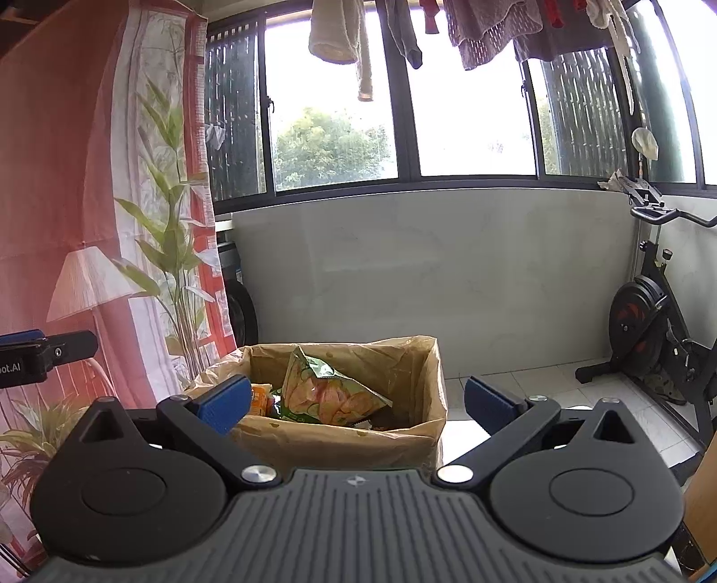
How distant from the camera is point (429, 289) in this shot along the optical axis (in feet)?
5.268

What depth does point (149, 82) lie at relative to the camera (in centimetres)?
59.8

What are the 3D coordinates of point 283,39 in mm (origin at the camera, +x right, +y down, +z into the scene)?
(-414, -1449, 1438)

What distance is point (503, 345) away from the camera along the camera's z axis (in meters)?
1.650

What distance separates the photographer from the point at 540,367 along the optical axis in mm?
1648

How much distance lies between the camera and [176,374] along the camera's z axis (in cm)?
75.4

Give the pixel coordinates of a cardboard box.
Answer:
(417, 395)

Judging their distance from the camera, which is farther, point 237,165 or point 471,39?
point 237,165

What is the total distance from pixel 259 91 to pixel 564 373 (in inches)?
89.19

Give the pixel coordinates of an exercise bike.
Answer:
(659,314)

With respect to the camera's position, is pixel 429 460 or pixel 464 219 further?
pixel 464 219

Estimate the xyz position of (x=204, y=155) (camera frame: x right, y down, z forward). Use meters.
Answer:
(-0.458, -0.424, 0.865)

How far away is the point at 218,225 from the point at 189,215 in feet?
2.178

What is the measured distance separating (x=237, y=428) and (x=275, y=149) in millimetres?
1641

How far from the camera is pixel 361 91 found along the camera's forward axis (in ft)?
3.871

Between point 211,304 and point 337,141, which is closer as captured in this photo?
point 211,304

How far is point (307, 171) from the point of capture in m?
1.646

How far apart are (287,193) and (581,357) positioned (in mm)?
1886

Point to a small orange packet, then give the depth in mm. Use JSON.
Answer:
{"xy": [260, 399], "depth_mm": 419}

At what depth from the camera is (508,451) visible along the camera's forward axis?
6.2cm
